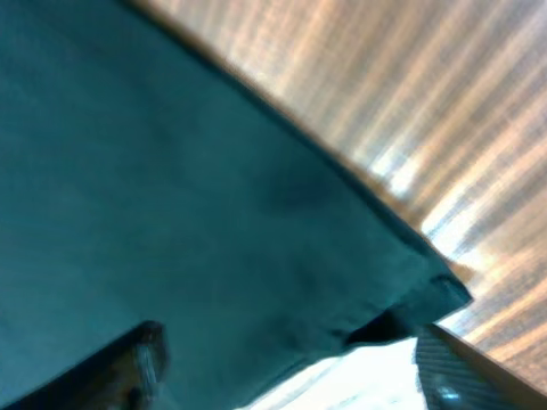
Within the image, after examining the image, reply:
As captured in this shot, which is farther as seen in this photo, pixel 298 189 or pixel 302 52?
pixel 298 189

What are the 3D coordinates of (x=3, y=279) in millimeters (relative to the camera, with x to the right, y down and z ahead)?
(-128, 36, 181)

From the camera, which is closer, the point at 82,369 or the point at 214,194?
the point at 82,369

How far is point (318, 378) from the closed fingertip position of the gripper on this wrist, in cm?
7.5

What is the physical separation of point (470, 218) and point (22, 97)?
5.53 inches

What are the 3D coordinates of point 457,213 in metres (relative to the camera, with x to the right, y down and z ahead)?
(0.051, 0.002, 0.101)

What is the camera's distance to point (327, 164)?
10.3cm

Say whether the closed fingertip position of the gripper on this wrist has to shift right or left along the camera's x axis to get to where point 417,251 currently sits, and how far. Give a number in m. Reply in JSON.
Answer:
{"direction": "right", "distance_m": 0.039}

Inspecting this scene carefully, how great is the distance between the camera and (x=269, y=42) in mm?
90

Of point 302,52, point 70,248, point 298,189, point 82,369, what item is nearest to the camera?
point 82,369

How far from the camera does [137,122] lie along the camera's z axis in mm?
113

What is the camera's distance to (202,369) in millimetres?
177

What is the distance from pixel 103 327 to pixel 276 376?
3.42 inches

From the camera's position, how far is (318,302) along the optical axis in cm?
13.1

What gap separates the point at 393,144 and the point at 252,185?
0.142 feet

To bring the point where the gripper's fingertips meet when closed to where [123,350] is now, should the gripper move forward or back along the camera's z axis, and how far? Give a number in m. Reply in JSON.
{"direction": "back", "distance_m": 0.020}

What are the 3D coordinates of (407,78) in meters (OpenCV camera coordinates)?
(0.032, -0.030, 0.086)

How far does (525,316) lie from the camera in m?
0.113

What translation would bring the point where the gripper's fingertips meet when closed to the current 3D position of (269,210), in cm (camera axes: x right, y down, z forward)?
(-0.5, -3.3, 2.2)

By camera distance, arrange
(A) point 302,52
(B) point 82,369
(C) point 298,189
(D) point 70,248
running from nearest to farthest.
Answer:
(B) point 82,369 → (A) point 302,52 → (C) point 298,189 → (D) point 70,248

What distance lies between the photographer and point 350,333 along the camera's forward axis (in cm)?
13.3

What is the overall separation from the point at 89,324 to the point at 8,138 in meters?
0.096

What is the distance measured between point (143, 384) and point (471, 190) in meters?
0.093

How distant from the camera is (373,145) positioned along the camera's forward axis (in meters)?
0.097

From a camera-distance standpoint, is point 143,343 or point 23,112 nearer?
point 143,343

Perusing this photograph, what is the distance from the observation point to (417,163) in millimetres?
96

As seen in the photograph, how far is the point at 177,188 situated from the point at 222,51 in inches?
1.87
